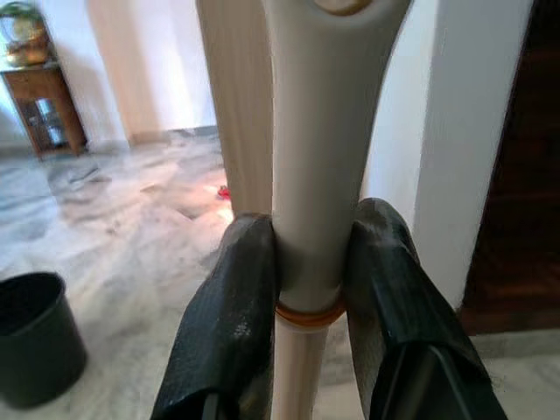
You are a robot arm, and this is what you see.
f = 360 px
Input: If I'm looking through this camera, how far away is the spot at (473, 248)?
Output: 739 millimetres
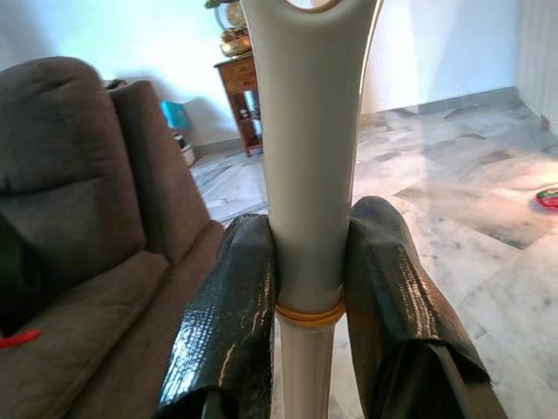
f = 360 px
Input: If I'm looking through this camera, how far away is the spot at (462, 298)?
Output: 996 millimetres
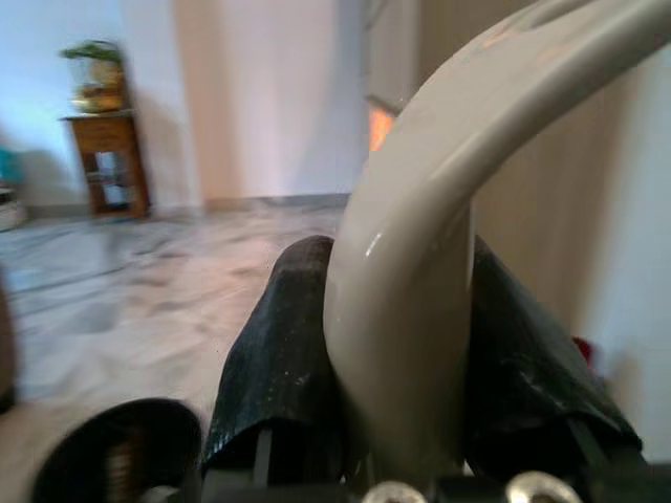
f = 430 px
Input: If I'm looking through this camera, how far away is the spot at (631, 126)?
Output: 823 millimetres
